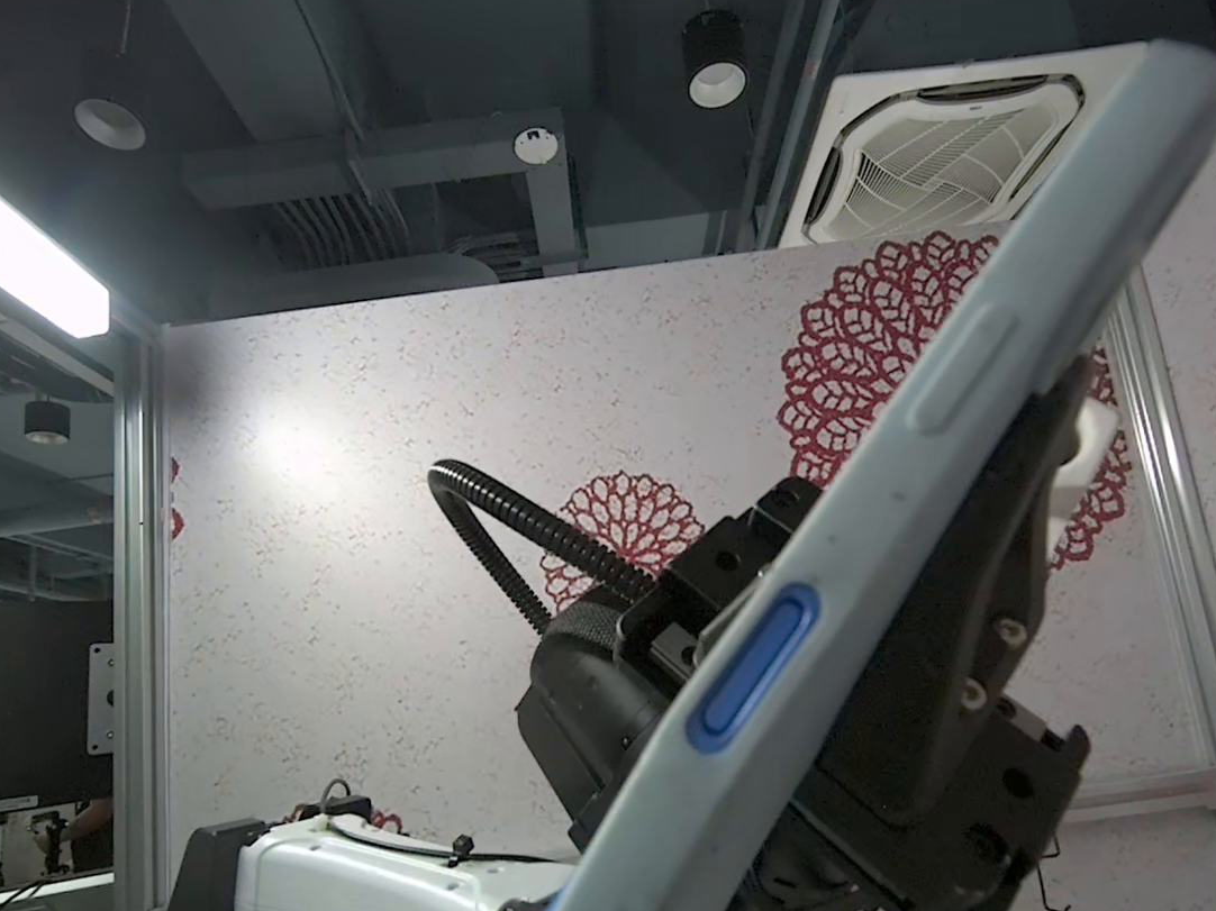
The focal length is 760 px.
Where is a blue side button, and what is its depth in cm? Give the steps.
Pixel: (731, 703)
Opposite edges: (698, 750), (811, 589)
Span in the image = sqrt((811 - 698)^2 + (750 - 589)^2) = 197 px
True span: about 2.2 cm
Depth = focal length * true span / span in the image = 760 * 2.2 / 197 = 8.5 cm
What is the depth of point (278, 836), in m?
0.374
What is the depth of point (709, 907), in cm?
8.7
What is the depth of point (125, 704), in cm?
72.0
